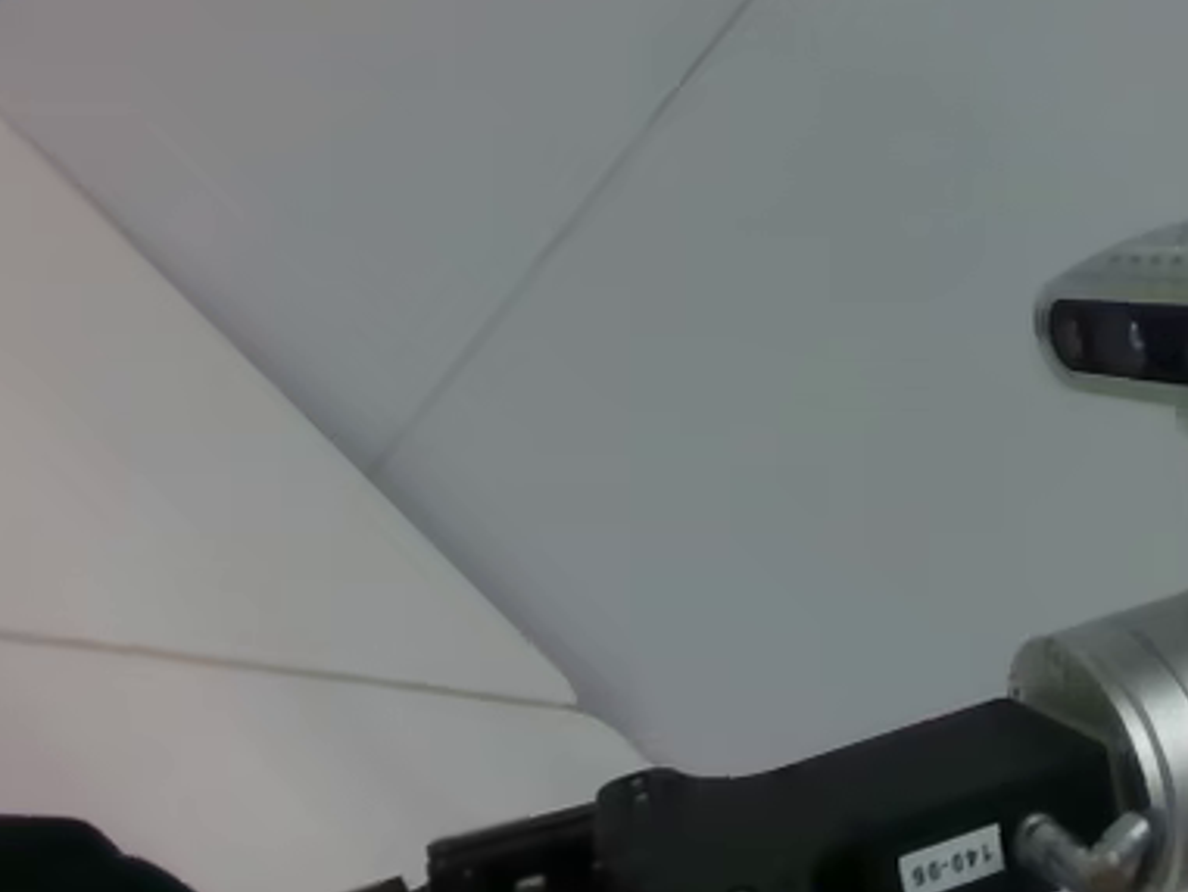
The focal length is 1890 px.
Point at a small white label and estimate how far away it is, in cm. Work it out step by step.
Location: (961, 859)
Edges: (902, 882), (1002, 846)
Size in the image = √((1002 − 902)² + (882 − 846)²) = 106 px
Actual size ≈ 2.3 cm
Distance from the camera = focal length × actual size / size in the image = 1890 × 2.3 / 106 = 41.0 cm
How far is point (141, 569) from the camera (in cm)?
65.8
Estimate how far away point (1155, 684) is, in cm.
41.3
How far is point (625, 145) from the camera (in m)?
0.997
